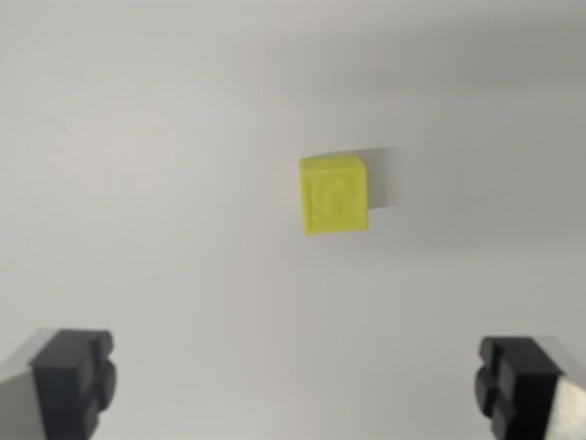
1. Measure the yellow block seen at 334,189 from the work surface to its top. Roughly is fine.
5cm
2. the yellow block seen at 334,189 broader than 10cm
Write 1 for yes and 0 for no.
0
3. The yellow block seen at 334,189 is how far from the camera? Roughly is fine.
38cm
